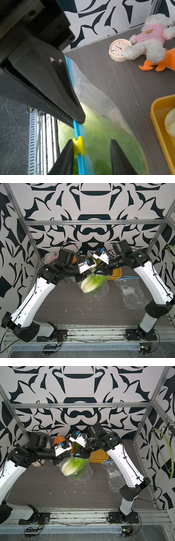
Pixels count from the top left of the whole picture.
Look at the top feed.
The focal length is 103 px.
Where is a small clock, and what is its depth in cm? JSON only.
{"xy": [118, 50], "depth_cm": 56.4}
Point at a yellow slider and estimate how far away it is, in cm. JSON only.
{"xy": [79, 146], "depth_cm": 8.8}
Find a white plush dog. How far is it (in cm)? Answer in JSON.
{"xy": [152, 40], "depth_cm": 47.2}
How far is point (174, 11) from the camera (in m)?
0.54
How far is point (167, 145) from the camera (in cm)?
37.8
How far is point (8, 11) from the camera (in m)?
0.07
